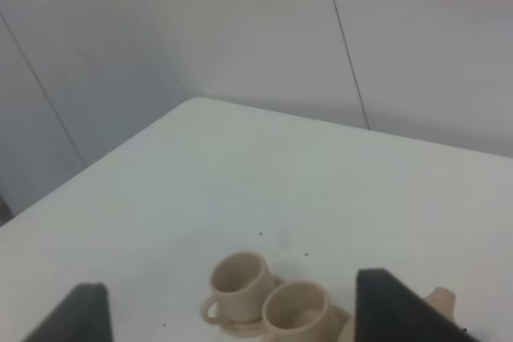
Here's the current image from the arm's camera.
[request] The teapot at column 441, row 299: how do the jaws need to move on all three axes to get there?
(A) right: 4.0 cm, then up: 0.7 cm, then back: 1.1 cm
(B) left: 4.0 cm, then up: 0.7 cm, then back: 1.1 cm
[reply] A
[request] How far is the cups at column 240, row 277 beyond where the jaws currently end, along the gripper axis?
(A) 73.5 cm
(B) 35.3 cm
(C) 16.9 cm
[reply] B
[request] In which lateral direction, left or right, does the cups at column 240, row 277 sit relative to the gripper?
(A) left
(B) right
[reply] B
